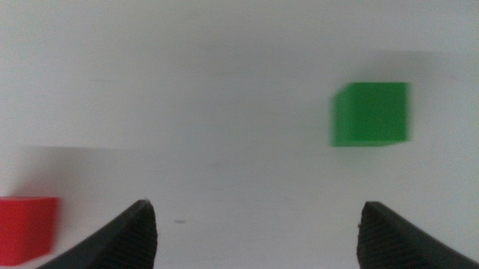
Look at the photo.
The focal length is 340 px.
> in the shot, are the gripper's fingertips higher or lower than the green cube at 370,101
The gripper's fingertips are lower in the shot.
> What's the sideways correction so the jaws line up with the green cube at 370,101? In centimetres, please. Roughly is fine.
Measured sideways from the fingers, the position of the green cube at 370,101 is 10 centimetres to the right.
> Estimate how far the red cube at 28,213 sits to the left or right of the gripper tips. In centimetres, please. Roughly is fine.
To line the gripper up with the red cube at 28,213, it needs to move 17 centimetres to the left.
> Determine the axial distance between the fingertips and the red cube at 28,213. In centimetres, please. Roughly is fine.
The fingertips would draw level with the red cube at 28,213 after a forward move of 12 centimetres.
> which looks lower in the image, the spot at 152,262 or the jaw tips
In the image, the spot at 152,262 appears lower than the jaw tips.
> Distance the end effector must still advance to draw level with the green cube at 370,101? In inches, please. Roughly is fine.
The approach-axis offset between the TCP and the green cube at 370,101 is 7 inches.
